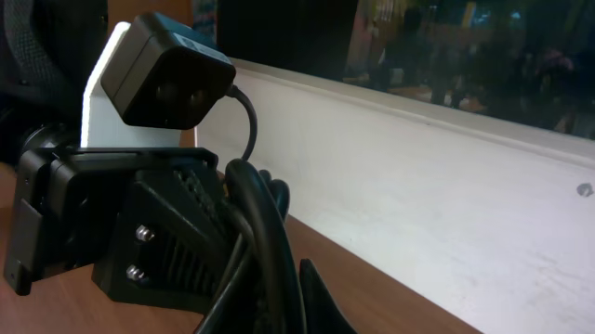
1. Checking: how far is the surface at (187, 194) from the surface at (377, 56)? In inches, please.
Approximately 25.8 inches.
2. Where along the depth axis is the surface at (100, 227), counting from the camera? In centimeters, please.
Approximately 13.7 centimeters.
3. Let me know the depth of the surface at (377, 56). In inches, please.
Approximately 27.2 inches.
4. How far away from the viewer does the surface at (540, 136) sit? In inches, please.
Approximately 18.5 inches.
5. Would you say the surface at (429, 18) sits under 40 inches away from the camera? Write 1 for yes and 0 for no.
1
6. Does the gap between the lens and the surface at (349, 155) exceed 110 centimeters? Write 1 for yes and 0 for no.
0
